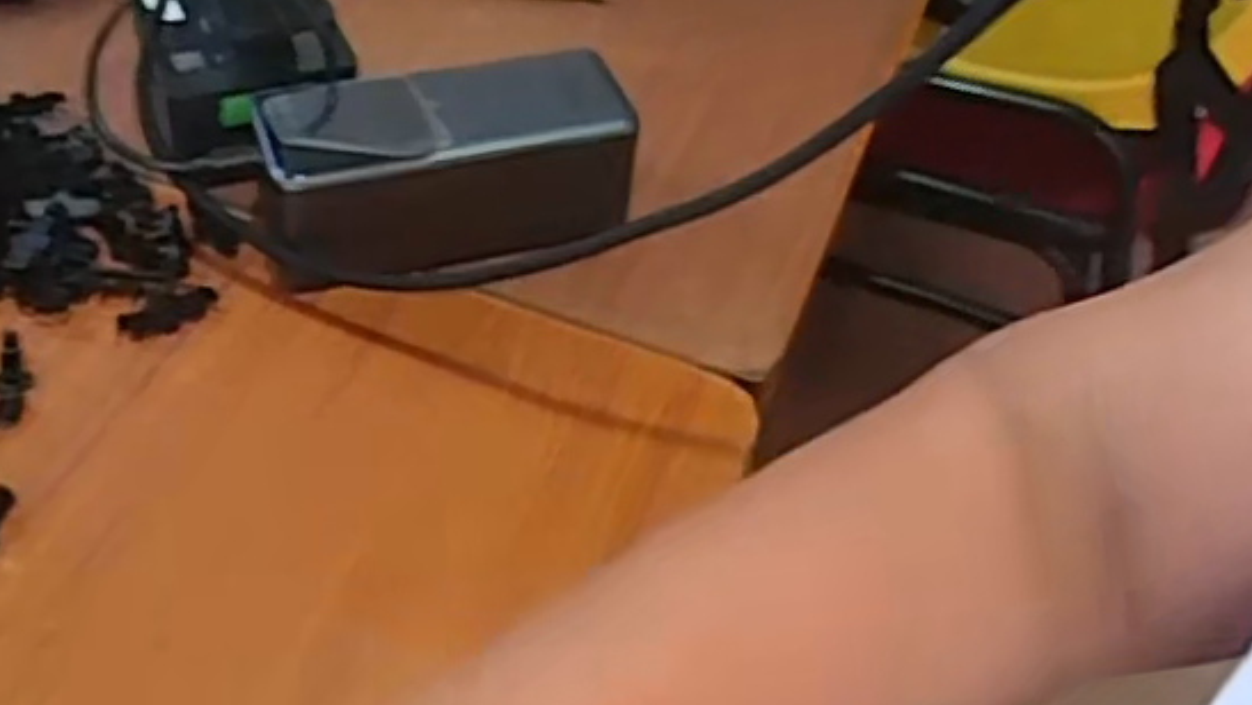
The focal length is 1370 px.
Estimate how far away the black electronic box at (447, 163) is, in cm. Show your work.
Opposite edges: (258, 193), (639, 141)
Actual size ≈ 13.7 cm
Size in the image = √((639 − 258)² + (193 − 141)²) = 385 px
Distance = focal length × actual size / size in the image = 1370 × 13.7 / 385 = 48.8 cm
